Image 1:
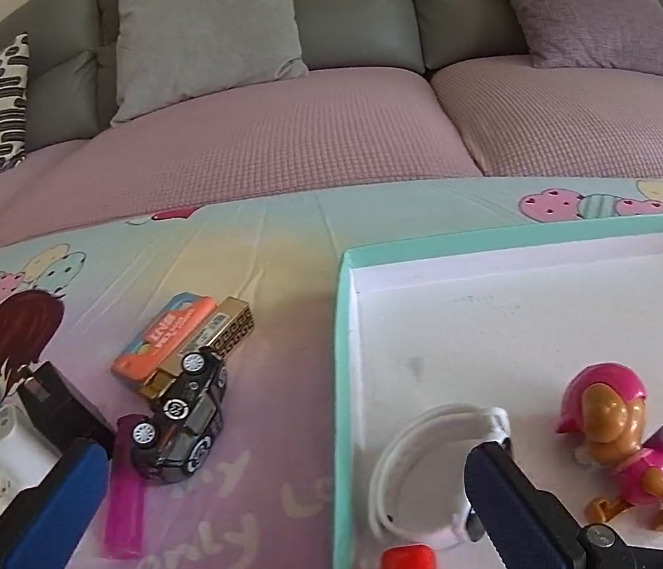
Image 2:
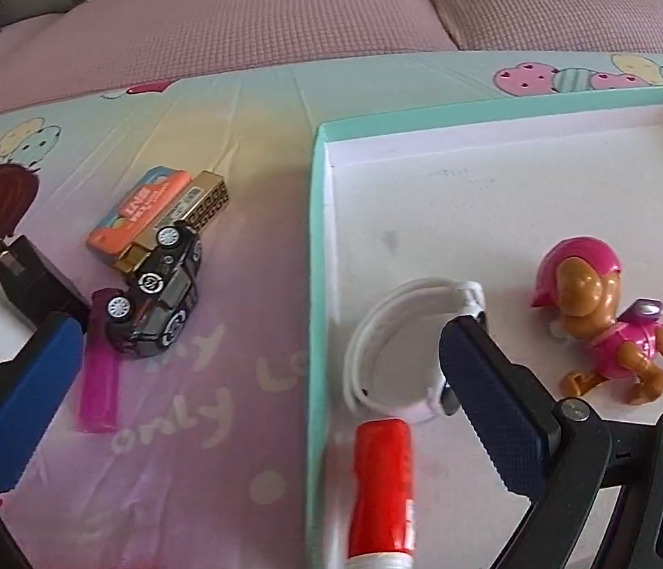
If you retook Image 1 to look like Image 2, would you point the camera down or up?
down

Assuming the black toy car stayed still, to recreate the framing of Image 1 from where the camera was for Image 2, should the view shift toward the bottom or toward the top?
toward the top

